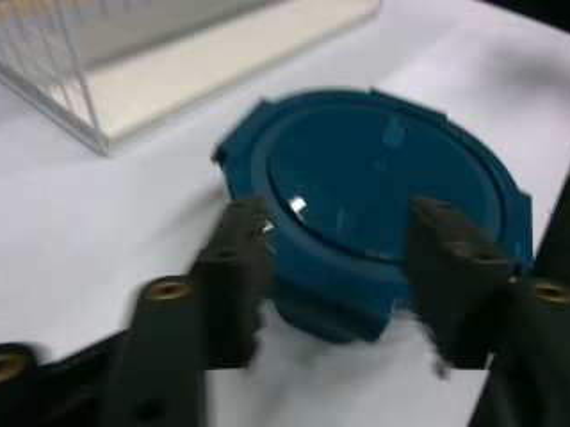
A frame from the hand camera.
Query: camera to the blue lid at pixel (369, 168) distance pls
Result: Approx. 19.5 centimeters.
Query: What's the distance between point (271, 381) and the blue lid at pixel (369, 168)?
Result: Approx. 11.5 centimeters.
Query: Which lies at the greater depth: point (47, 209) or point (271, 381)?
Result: Point (47, 209).
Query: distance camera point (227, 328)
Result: Approx. 8.0 centimeters.
